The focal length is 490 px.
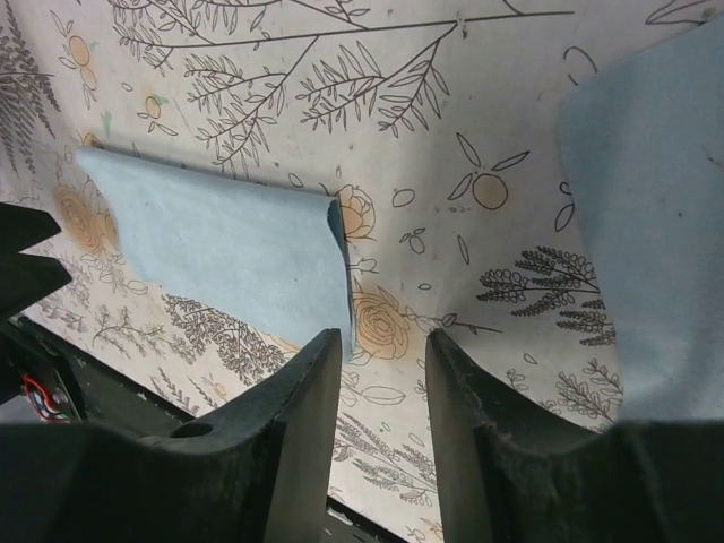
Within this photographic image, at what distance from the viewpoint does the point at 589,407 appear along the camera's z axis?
130 millimetres

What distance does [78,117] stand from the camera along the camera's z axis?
8.56 inches

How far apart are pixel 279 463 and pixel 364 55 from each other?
0.099 m

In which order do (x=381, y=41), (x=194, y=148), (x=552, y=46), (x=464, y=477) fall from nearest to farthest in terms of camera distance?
(x=464, y=477)
(x=552, y=46)
(x=381, y=41)
(x=194, y=148)

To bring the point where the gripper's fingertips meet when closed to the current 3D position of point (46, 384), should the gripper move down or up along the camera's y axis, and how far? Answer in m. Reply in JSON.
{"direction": "down", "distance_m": 0.073}

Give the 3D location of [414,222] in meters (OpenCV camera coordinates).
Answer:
(0.015, -0.014, 0.137)

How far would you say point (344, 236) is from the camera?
0.510ft

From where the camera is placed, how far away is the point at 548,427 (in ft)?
0.237

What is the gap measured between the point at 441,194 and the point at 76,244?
0.773 feet

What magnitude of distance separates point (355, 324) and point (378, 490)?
86 mm

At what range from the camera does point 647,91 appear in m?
0.091

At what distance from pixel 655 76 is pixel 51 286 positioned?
22.6cm

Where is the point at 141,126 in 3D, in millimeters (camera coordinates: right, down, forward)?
(-85, -56, 193)

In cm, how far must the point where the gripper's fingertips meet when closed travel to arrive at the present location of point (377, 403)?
4.5

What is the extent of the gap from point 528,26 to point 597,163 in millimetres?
32

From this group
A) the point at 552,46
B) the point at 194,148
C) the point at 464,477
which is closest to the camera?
the point at 464,477

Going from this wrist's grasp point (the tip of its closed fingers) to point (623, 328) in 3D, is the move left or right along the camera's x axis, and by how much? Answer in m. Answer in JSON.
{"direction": "right", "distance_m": 0.056}

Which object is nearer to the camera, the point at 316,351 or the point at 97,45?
the point at 316,351

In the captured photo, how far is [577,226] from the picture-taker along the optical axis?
0.111m

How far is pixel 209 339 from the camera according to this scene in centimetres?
23.8

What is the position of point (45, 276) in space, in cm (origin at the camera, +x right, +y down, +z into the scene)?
(-13.1, 0.2, 20.7)

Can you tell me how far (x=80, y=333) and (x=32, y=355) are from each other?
9.8 centimetres

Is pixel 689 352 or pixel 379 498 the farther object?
pixel 379 498

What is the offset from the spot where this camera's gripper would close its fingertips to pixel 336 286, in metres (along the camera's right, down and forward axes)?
(-0.015, -0.015, 0.016)

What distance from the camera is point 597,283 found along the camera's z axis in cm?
11.3

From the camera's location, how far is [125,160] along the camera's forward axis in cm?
20.2

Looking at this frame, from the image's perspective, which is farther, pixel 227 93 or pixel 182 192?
pixel 182 192
